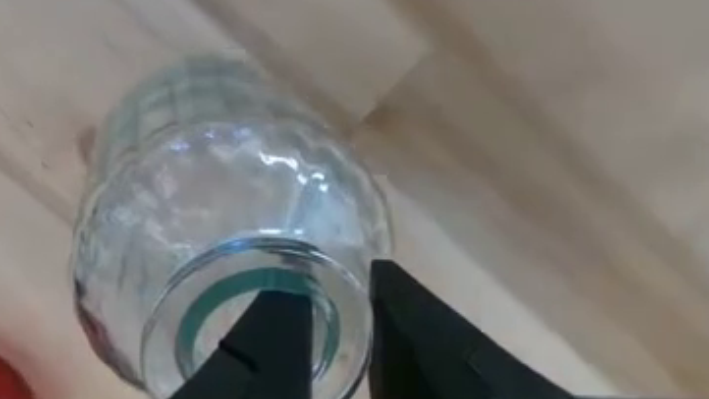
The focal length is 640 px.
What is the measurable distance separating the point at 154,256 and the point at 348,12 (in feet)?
0.460

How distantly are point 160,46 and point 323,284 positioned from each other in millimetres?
151

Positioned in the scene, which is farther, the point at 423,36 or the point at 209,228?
the point at 423,36

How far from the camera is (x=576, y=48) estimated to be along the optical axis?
8.63 inches

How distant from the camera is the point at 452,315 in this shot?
0.287 ft

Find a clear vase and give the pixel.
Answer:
(224,272)

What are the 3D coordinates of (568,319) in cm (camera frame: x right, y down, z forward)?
(7.5, 4.3, 24.1)

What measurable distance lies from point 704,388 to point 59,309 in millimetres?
242

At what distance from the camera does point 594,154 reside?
22.7cm

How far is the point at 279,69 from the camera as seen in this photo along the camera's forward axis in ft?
0.725

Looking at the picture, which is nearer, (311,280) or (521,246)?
(311,280)

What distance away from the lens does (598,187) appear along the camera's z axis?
0.230 metres

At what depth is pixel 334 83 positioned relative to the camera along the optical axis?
222 mm

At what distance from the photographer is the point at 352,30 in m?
0.218

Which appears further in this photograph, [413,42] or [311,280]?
[413,42]

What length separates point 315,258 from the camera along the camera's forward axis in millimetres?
101

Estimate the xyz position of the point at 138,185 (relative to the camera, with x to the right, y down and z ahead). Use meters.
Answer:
(-0.038, -0.002, 0.107)

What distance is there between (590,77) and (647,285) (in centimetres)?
7.6
